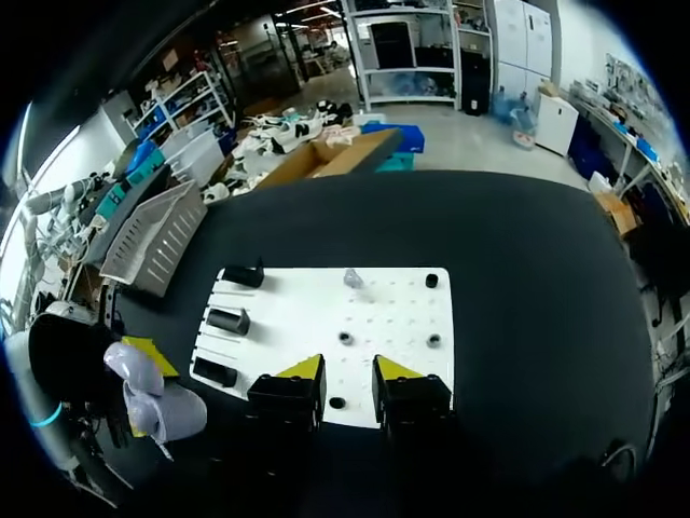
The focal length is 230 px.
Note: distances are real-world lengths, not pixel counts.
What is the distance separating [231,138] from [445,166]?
8.838 ft

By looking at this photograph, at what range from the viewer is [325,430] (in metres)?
0.171

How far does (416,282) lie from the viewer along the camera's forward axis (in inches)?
8.85

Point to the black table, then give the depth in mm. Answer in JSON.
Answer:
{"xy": [518, 237], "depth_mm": 232}

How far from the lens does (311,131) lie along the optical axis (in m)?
0.790

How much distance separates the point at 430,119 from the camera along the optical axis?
6.565ft

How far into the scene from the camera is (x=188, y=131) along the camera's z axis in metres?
2.198

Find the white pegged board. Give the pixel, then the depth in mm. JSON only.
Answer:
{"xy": [399, 309], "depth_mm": 213}

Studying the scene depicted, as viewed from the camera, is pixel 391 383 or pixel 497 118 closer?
pixel 391 383

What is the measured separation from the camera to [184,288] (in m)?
0.306

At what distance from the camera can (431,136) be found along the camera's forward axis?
1773 mm

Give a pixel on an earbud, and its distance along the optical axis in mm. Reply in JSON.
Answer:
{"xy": [354, 280], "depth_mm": 205}

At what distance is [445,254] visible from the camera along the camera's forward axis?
0.242 m

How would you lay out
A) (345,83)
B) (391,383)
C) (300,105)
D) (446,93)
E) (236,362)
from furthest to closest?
(345,83)
(300,105)
(446,93)
(236,362)
(391,383)

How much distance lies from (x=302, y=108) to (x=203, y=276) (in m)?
3.608

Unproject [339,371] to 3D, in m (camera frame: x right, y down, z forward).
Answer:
(-0.010, 0.092, 0.193)

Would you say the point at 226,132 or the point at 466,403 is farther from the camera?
the point at 226,132

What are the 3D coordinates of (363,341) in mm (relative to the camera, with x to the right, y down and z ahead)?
(13, 65, 204)

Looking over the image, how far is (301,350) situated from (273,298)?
0.238ft

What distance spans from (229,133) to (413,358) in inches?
136.80
